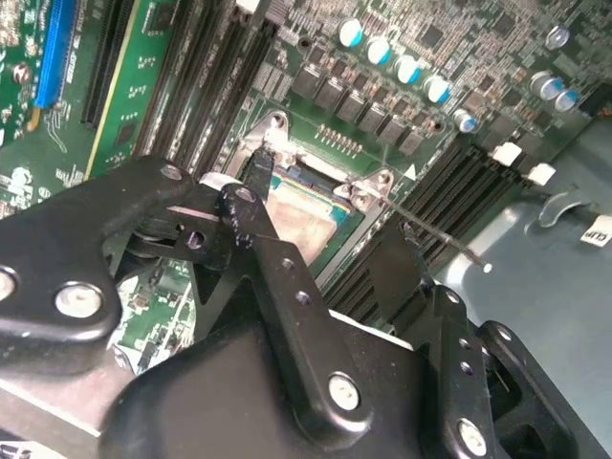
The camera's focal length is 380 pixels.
[INFO] nearer of the spot at pixel (156, 55) and the spot at pixel (491, 377): spot at pixel (491, 377)
[INFO] camera depth of the spot at pixel (457, 355) (centimetres): 9
[INFO] the spot at pixel (220, 123) behind the spot at pixel (590, 440) (depth) (centimetres): 8
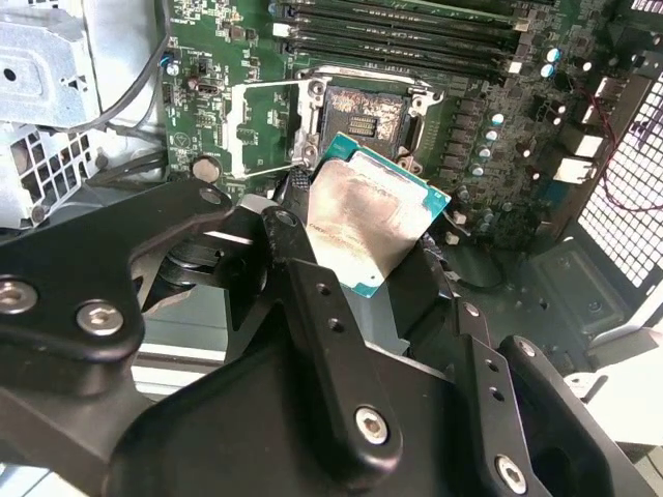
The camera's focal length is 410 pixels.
[INFO] nearer of the spot at pixel (473, 29) and the spot at pixel (293, 432): spot at pixel (293, 432)
[INFO] camera depth of the spot at pixel (421, 26) (centimetres): 26
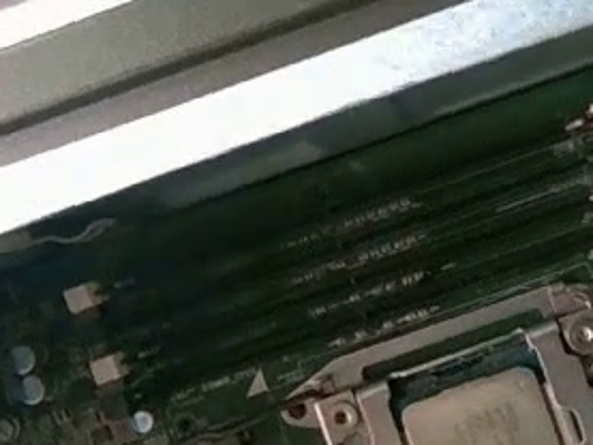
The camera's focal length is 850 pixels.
[INFO] nearer of the spot at pixel (86, 52) and the spot at pixel (469, 437): spot at pixel (86, 52)
[INFO] camera depth of the spot at pixel (90, 277) (centimetres): 25
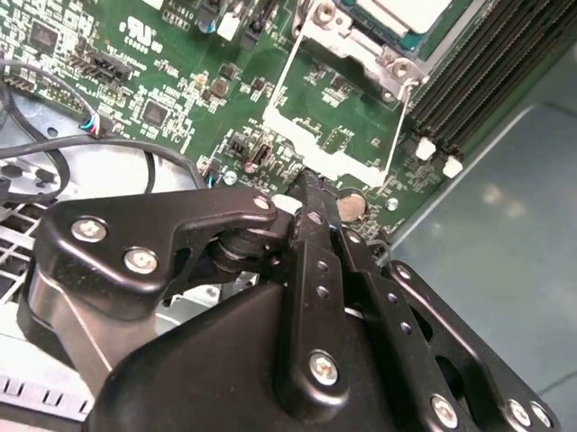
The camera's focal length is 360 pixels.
[INFO] nearer of the spot at pixel (314, 27) and the spot at pixel (221, 116): spot at pixel (314, 27)
[INFO] camera depth of the spot at pixel (209, 42) (centimetres): 17
